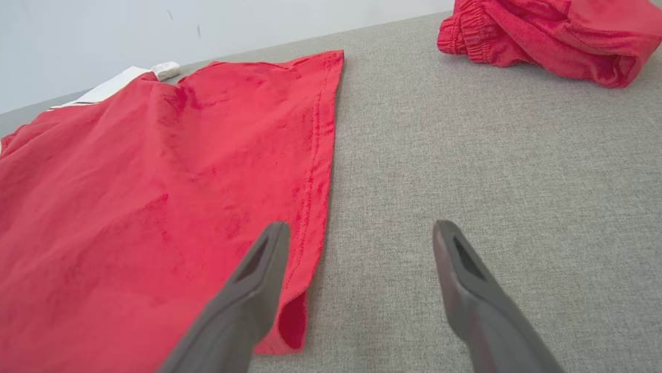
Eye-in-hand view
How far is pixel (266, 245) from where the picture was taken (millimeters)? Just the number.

102

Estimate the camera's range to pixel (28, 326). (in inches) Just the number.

8.9

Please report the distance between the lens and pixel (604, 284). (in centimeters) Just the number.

14.0

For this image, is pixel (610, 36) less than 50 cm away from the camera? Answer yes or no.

yes

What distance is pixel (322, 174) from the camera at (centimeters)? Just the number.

24.6

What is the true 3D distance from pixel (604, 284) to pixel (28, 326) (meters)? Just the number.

0.315

